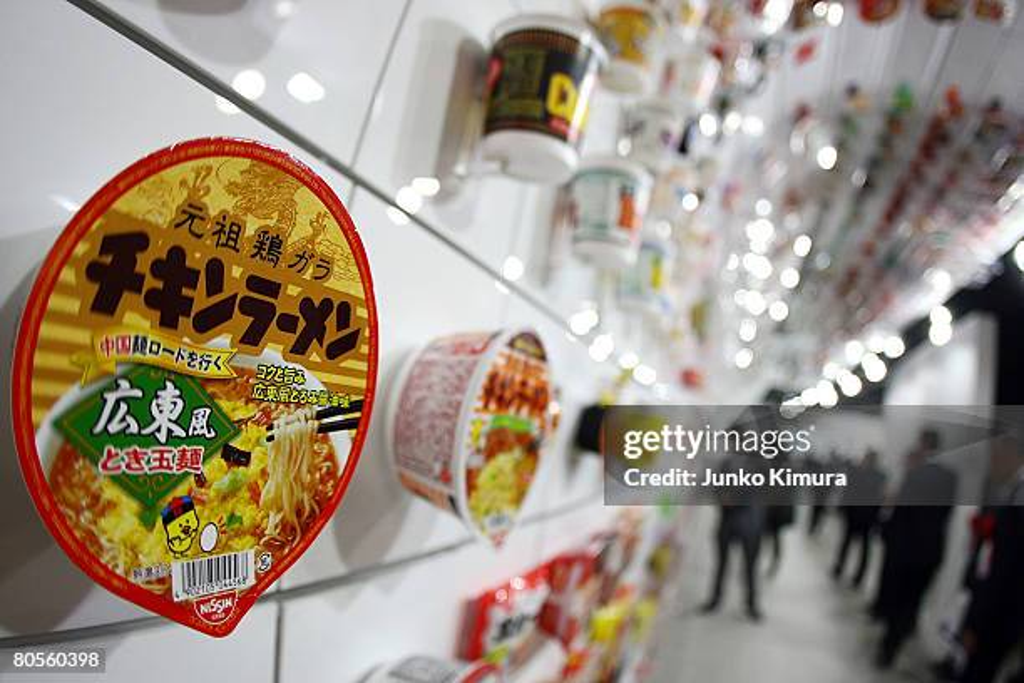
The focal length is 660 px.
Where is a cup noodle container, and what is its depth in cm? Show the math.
Location: (472, 426)
Edge pixels: (467, 524), (484, 333)
Size in the image = √((484 - 467)² + (524 - 333)²) = 192 px
Physical size ≈ 10.6 cm
Distance = focal length × physical size / size in the image = 660 × 10.6 / 192 = 36.4 cm
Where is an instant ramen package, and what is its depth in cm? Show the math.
Location: (196, 377)
Edge pixels: (156, 611), (233, 139)
Size in the image = √((233 - 156)² + (611 - 139)²) = 478 px
Physical size ≈ 16.5 cm
Distance = focal length × physical size / size in the image = 660 × 16.5 / 478 = 22.8 cm
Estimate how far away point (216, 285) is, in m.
0.232
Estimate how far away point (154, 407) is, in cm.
21.8
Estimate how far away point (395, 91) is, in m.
0.373
